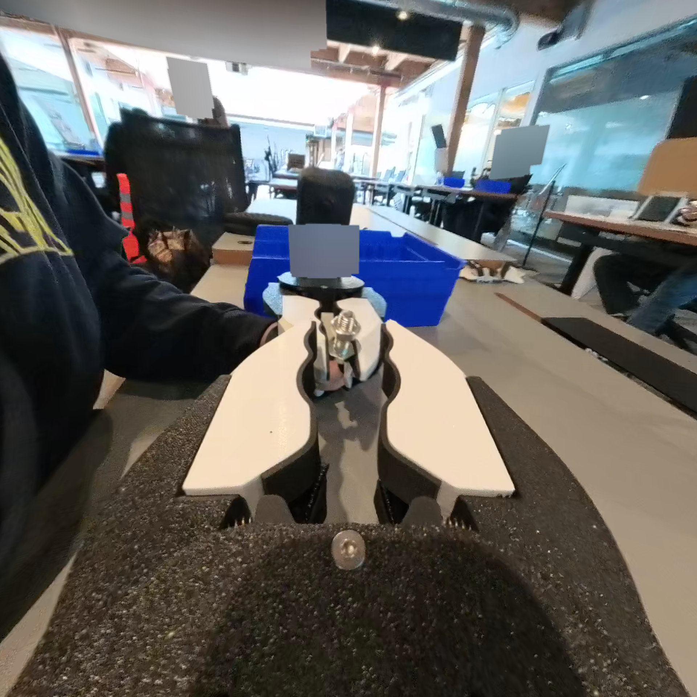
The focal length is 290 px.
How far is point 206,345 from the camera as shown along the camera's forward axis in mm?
279

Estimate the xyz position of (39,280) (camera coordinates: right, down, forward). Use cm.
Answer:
(-18.3, -4.0, 17.3)

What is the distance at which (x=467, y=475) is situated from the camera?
64 mm

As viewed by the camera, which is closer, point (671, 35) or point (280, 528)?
point (280, 528)

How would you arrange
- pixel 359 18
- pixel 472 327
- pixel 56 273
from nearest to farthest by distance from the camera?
pixel 56 273, pixel 472 327, pixel 359 18

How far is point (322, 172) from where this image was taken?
0.723ft

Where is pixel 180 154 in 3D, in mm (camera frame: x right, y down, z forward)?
(-697, -808, 1216)

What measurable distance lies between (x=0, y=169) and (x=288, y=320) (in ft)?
0.608

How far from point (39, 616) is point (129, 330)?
206mm

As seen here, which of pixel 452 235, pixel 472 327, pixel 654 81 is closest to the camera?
pixel 472 327

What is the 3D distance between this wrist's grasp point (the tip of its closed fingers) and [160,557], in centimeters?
10.8

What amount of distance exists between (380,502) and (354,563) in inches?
6.68

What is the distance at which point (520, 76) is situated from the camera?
15.384ft

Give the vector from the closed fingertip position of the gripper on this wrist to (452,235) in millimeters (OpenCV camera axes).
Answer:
(369, -388, 891)

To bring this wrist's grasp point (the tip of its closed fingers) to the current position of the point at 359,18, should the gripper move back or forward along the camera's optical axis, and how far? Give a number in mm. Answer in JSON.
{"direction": "forward", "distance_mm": 3660}

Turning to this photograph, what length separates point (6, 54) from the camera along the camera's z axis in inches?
159.25

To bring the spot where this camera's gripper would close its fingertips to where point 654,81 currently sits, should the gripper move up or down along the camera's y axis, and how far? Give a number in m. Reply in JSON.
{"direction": "up", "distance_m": 3.005}

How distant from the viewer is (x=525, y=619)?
0.041 meters

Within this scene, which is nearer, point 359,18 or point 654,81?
point 654,81

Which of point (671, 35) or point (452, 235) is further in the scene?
point (671, 35)

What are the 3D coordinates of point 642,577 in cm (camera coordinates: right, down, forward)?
(17.7, 13.8, 17.6)

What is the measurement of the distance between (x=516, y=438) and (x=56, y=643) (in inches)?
3.58

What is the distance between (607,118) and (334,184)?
5.643m

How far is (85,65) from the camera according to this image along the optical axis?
15.147ft

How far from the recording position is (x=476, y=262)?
71.1 cm

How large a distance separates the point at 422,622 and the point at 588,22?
6.379m

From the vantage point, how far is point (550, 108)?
4.416 meters
